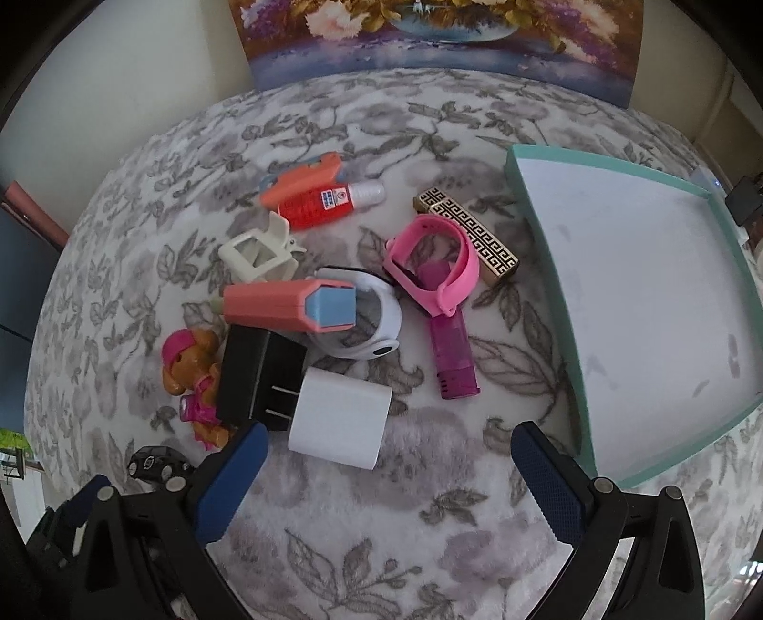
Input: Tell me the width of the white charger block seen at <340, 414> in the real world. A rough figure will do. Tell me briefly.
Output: The white charger block seen at <340, 414>: about 4 centimetres.
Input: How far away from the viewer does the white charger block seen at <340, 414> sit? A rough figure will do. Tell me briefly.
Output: About 13 centimetres from the camera.
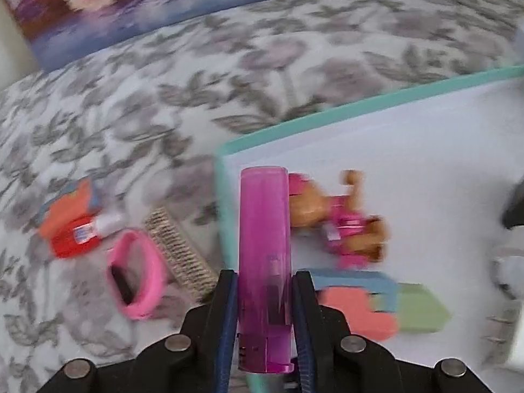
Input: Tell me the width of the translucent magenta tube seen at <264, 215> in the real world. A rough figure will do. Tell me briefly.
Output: The translucent magenta tube seen at <264, 215>: about 2 centimetres.
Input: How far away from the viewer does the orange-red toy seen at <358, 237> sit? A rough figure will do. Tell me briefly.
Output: About 19 centimetres from the camera.
